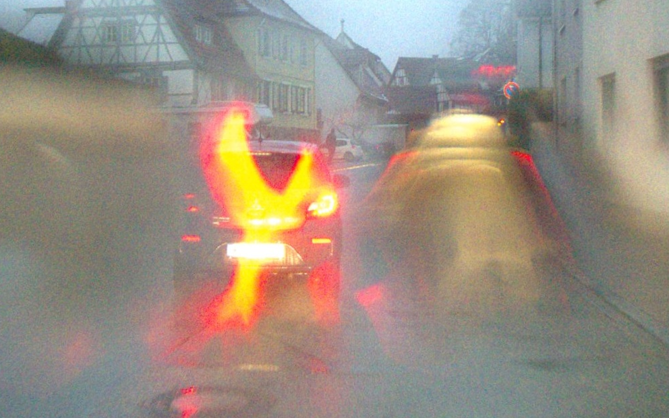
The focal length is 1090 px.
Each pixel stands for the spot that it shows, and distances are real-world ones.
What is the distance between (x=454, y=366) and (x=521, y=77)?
3513cm

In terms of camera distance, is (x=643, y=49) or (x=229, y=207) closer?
(x=229, y=207)

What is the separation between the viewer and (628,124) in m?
17.7

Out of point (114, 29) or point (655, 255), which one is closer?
point (655, 255)

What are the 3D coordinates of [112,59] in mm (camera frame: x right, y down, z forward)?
(-10544, -6762, 51116)

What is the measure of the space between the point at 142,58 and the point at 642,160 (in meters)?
37.1

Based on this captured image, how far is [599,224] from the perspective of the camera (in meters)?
17.6

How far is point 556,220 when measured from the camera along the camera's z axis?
1700 centimetres

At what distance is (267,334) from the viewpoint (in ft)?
31.0

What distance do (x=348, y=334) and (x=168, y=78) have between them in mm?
42845

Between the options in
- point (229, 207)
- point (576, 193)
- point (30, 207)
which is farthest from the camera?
point (576, 193)

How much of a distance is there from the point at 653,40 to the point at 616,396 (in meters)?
10.4

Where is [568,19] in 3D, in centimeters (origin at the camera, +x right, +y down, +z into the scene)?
(684, -530, 3184)

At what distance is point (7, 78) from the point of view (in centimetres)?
1759

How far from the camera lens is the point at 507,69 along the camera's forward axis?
41590 millimetres

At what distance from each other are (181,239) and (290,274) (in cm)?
100

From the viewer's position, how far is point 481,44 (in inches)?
1639

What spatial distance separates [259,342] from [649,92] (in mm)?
9122

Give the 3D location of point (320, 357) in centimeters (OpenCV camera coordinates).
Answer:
(-13, 123, 961)

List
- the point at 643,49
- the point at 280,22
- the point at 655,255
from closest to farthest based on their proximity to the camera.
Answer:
1. the point at 655,255
2. the point at 643,49
3. the point at 280,22

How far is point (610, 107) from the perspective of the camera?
1990cm

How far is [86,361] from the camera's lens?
294 inches

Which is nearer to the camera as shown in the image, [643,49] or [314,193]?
[314,193]
